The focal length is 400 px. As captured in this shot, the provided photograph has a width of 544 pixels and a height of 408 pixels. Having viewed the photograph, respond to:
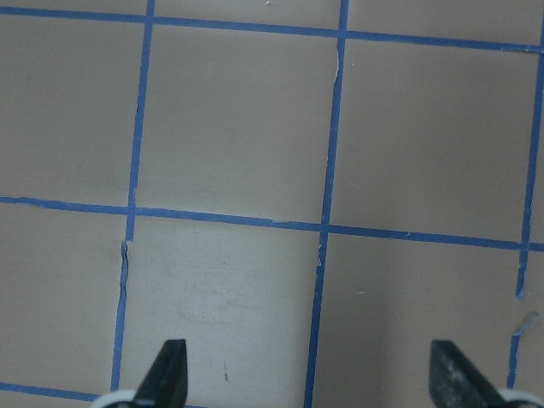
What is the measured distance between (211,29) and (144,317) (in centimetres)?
36.8

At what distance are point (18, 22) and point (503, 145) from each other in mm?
625

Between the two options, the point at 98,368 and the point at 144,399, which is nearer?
the point at 144,399

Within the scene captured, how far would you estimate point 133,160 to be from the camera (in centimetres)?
50.1

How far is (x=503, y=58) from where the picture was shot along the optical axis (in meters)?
0.483

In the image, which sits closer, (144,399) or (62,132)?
(144,399)

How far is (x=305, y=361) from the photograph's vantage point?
1.607 feet

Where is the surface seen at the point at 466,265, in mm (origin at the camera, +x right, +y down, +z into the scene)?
(236, 75, 483)

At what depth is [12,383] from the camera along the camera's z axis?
505 millimetres

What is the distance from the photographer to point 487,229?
1.583 ft

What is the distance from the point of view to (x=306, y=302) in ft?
1.609

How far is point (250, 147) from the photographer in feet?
1.624

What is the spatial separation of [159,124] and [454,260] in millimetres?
399

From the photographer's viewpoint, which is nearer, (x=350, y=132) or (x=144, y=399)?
(x=144, y=399)

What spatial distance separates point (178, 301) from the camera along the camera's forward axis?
497 mm

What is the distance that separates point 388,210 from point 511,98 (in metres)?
0.201

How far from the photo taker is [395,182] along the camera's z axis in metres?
0.487

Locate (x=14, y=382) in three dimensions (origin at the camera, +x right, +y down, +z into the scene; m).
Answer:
(-0.327, 0.227, 0.504)

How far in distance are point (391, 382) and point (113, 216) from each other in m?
0.400

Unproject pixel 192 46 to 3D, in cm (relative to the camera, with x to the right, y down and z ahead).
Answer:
(-9.9, -19.7, 49.9)

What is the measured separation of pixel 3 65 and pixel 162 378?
54.7 cm
